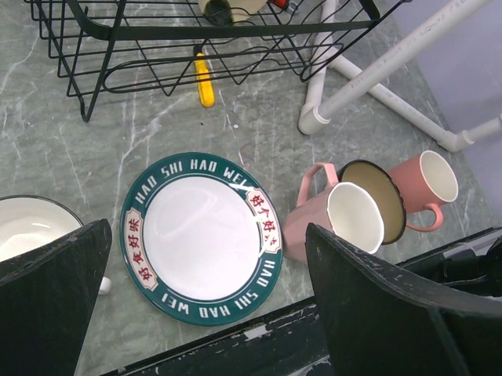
Query: To blur out the pink mug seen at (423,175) for privacy, which half of the image should I blur, right or left?
Result: Right.
Query: Which way would a fan aimed from the pink mug at the white cup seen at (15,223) push the air, left or right as seen by the camera?
Result: Left.
Query: Suppose you skip the white cup except when it is nearer the camera than the pink mug. Do you skip the white cup?
Result: No.
Query: A time-of-flight sensor at the camera times light round trips. Which gives the longer round trip: the white cup or the pink mug?
Result: The pink mug.
